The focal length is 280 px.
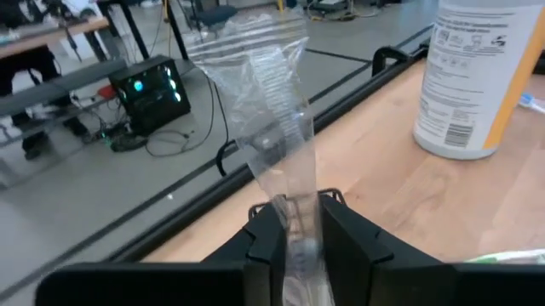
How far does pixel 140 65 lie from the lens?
2.125m

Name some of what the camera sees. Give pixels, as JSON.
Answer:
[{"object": "clear wrapper", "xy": [272, 110]}]

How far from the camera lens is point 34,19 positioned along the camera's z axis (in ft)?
6.613

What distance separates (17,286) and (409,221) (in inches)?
70.22

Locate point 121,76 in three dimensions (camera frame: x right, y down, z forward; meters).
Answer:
(-1.122, -0.577, 2.002)

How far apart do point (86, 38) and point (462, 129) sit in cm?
278.0

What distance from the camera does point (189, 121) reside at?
2307mm

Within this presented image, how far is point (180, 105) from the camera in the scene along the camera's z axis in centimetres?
236.5

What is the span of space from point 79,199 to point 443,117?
6.673 feet

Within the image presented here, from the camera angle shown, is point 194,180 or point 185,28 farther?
point 185,28

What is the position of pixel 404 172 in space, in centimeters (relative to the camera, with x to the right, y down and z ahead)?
(17.0, 2.2, 35.9)

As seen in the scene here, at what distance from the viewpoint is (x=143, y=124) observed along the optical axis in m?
2.188

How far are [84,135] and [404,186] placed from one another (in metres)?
2.712

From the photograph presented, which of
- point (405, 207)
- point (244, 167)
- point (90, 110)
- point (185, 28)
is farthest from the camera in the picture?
point (185, 28)

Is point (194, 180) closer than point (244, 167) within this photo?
No

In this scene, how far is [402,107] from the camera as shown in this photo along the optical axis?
18.73 inches

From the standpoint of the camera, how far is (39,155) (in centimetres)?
224.3

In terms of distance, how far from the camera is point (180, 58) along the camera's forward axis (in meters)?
3.142
